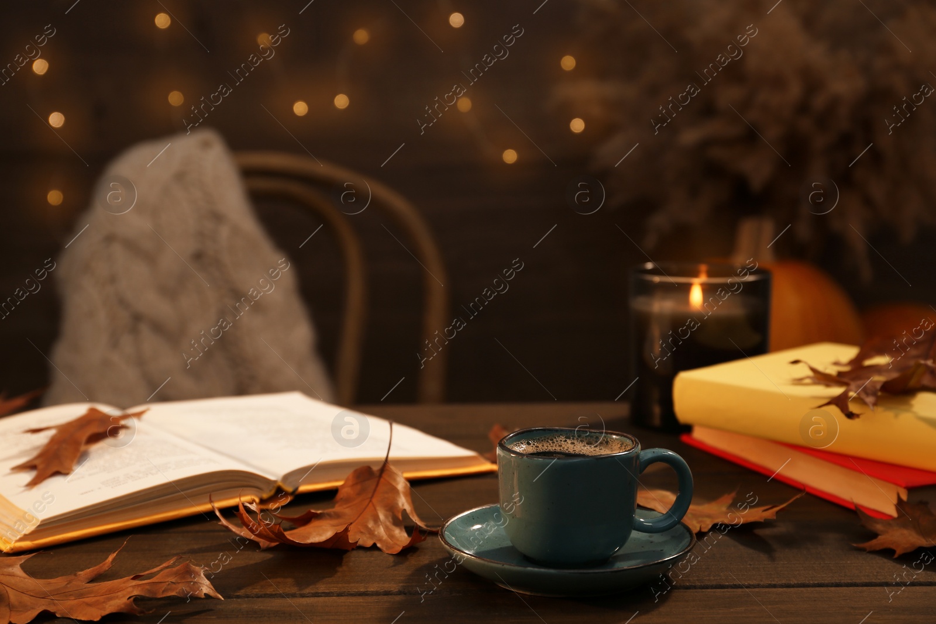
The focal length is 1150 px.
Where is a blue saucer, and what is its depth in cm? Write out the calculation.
Location: (559, 579)
Opposite edges: (447, 549), (688, 553)
Size in pixels = √((688 - 447)² + (553 - 549)²) = 241 px
Real size ≈ 12.1 cm
Distance from the camera = focal length × real size / size in pixels = 1150 × 12.1 / 241 = 57.7 cm
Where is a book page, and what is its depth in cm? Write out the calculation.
Location: (292, 431)
Opposite edges: (149, 417), (475, 454)
Size in pixels = √((475 - 149)² + (454 - 417)²) = 328 px
Real size ≈ 22.2 cm
Distance from the camera = focal length × real size / size in pixels = 1150 × 22.2 / 328 = 77.8 cm
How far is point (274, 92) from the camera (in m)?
1.392
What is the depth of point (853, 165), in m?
1.139
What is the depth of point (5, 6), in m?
1.366
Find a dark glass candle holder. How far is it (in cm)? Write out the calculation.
Location: (692, 327)
Opposite edges: (632, 421), (752, 260)
Size in pixels = √((752 - 632)² + (421 - 260)²) = 201 px
Real size ≈ 14.8 cm
Distance from the camera = focal length × real size / size in pixels = 1150 × 14.8 / 201 = 84.7 cm
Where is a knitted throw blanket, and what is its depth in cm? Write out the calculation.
Location: (177, 287)
Opposite edges: (126, 152), (222, 394)
Size in pixels = √((222 - 126)² + (394 - 152)²) = 260 px
Real size ≈ 26.9 cm
Distance from the camera = focal length × real size / size in pixels = 1150 × 26.9 / 260 = 119.0 cm
